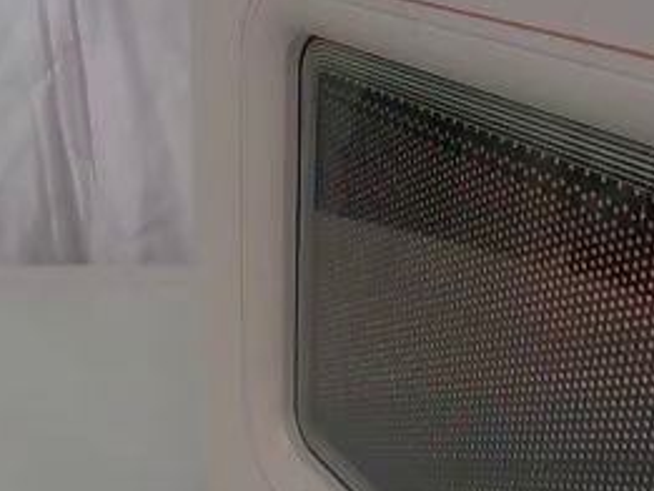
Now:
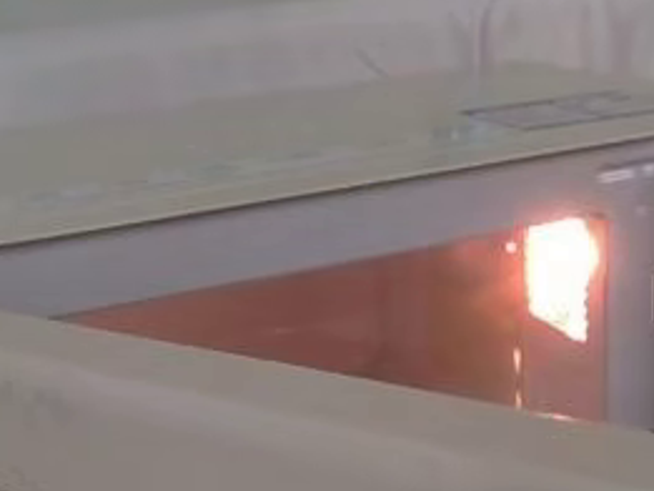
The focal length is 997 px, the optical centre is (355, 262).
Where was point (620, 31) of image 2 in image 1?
out of view
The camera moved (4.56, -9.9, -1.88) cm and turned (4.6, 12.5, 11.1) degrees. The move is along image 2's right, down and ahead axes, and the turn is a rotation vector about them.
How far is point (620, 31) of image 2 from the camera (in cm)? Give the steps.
Match in image 1: out of view, so can't triangulate
Depth ≈ 78.1 cm
